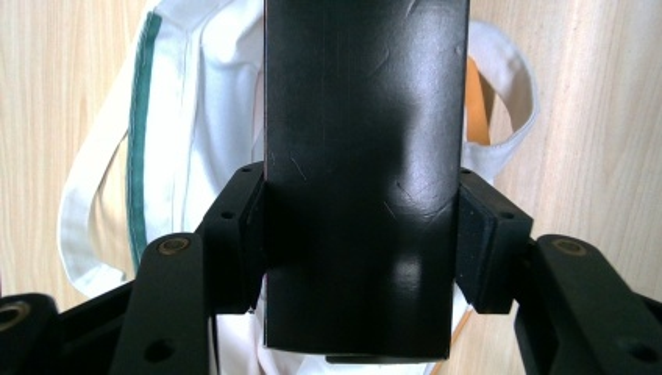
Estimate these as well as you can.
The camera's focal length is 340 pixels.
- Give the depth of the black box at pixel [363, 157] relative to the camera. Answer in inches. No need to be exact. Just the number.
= 4
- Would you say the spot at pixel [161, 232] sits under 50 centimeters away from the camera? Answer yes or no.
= yes
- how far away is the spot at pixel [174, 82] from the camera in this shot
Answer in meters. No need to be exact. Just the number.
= 0.19
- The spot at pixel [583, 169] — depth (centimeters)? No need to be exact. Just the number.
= 22
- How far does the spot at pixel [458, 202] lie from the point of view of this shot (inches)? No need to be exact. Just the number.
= 4
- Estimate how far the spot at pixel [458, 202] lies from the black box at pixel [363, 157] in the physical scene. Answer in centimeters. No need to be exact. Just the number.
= 3
